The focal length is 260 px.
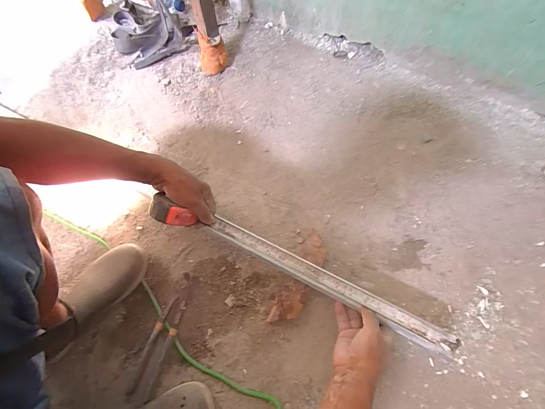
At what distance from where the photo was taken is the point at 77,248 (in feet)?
1.89

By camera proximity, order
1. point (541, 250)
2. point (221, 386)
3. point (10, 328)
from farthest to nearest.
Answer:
point (541, 250)
point (221, 386)
point (10, 328)

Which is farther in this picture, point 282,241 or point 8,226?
point 282,241

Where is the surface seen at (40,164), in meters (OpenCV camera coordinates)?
(-0.282, -0.048, 0.320)

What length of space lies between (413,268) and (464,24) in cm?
53.1

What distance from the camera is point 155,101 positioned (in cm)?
71.2

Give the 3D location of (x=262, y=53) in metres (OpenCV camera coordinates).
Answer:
(-0.029, -0.444, 0.760)

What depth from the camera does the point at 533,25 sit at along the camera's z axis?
0.49 meters

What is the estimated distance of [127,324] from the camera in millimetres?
515

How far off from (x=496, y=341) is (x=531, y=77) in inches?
22.22

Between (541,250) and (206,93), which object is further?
(206,93)

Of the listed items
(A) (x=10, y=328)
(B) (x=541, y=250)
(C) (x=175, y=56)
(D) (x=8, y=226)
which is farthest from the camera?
(C) (x=175, y=56)

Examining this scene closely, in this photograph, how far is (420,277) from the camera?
1.704ft

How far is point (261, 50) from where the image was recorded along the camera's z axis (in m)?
0.77

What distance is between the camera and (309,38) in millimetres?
757

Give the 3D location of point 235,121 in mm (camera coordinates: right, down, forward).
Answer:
(-94, -215, 669)

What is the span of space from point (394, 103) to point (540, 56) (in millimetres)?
279

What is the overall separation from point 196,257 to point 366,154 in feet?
1.51

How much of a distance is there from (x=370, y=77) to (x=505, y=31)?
278 millimetres

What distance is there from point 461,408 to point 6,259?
66.9cm

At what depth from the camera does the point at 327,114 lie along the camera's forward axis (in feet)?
2.20

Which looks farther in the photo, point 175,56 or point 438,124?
point 175,56

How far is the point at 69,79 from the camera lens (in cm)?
75.8
